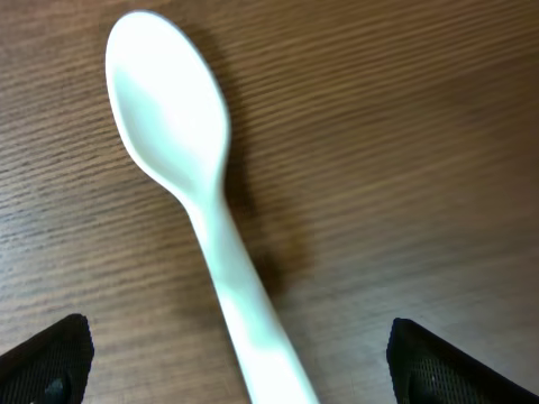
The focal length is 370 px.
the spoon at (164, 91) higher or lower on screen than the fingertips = higher
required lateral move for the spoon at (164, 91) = left
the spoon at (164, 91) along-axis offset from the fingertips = 0.045m
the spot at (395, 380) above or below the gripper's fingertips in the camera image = below
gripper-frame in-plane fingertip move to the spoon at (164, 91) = left by 0.023m, then up by 0.055m
